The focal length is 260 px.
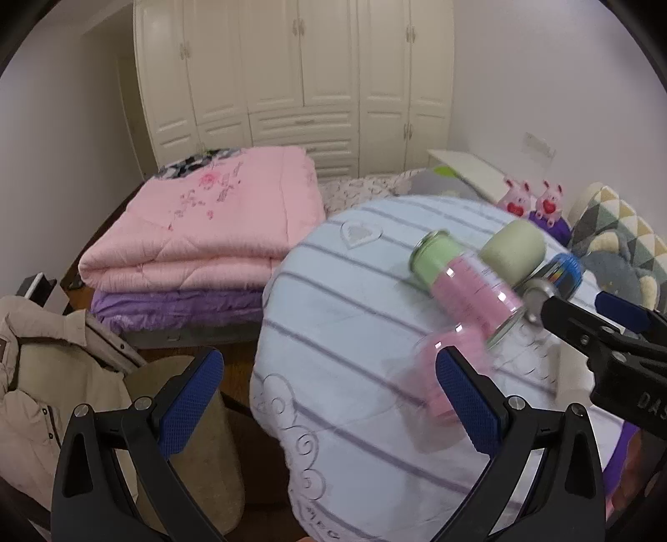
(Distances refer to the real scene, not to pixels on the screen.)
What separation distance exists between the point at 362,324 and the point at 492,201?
1146 millimetres

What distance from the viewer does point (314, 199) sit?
95.8cm

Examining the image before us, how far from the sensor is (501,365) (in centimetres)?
20.9

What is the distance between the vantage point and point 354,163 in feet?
6.199

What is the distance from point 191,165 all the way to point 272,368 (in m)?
1.268

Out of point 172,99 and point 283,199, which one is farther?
point 172,99

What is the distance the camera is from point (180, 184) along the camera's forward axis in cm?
98.3

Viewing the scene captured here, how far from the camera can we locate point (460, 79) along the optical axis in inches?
53.53

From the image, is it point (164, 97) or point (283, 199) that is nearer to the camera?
point (283, 199)

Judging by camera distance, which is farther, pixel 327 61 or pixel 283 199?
pixel 327 61

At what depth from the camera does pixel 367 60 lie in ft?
4.370

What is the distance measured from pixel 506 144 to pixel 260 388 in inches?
70.56

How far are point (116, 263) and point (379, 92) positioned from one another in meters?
1.909

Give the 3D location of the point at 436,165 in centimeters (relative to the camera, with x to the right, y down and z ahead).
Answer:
(64.7, -64.9, 134.1)

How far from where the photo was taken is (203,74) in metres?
1.213

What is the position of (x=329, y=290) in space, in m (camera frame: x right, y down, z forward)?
(0.001, 0.019, 0.296)

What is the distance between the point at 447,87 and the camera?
1.484 metres
